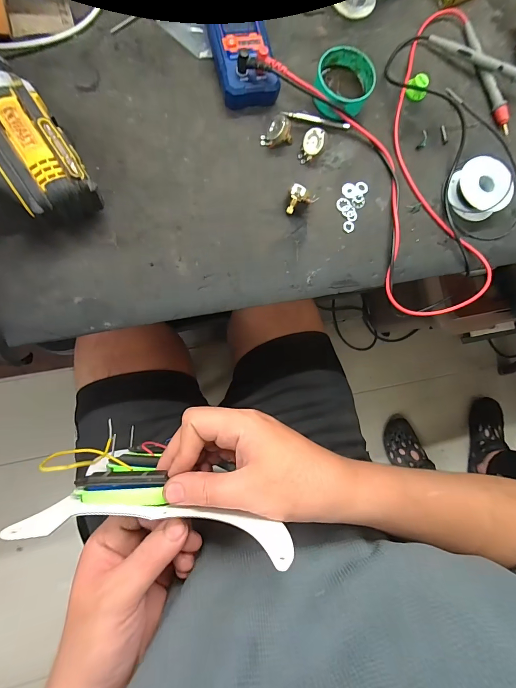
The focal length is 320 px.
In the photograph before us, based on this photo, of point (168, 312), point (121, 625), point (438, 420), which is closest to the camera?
point (121, 625)

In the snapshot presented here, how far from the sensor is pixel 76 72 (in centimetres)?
31.4

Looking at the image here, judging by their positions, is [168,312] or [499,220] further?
[499,220]

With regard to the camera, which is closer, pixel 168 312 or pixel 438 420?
pixel 168 312

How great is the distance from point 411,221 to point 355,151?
9.8 centimetres

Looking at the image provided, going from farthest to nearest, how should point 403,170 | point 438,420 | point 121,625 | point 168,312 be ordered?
point 438,420 → point 403,170 → point 168,312 → point 121,625

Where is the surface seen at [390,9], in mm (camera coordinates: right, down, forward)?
(155, -392, 371)

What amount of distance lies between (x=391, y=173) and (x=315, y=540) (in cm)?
38.1

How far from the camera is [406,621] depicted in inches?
7.96

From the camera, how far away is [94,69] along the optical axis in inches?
12.50

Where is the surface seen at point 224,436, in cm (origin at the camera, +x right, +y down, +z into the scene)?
(-2.6, 7.2, 24.5)

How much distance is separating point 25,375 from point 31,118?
0.995m

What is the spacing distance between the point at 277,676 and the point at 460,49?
23.80 inches

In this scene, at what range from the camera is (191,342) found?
3.463 feet

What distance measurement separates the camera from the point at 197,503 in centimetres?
23.5

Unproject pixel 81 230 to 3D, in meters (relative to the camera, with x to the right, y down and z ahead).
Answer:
(-0.166, -0.107, 0.299)

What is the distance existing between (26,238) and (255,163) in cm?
23.4

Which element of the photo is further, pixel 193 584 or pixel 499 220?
pixel 499 220

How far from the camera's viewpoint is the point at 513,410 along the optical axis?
1.206 m

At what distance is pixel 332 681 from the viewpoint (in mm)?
186

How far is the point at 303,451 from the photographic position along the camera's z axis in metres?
0.239

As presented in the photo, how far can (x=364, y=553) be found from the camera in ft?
0.853

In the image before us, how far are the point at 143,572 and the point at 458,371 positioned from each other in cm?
128.7
